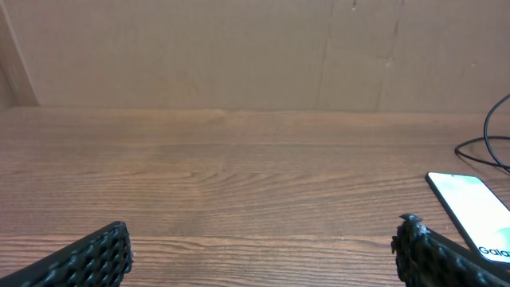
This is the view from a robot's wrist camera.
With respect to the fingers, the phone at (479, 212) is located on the right.
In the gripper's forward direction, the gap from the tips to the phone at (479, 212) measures 18.6 cm.
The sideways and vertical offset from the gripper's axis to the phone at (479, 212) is 28.7 cm right and 15.1 cm down.
